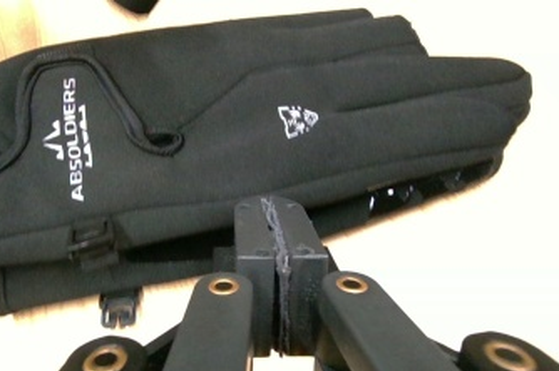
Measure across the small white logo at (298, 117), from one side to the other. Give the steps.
Real size ≈ 1.1 cm
Opposite edges: (295, 106), (304, 132)
Size in the image = sqrt((304 - 295)^2 + (132 - 106)^2) = 28 px
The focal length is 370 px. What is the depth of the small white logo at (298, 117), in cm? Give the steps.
Distance = focal length * real size / size in the image = 370 * 1.1 / 28 = 14.5 cm
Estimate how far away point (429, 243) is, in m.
0.134
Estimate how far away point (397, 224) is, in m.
0.137
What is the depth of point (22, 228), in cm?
10.6
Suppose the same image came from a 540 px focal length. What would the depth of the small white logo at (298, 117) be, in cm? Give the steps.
Distance = focal length * real size / size in the image = 540 * 1.1 / 28 = 21.2 cm
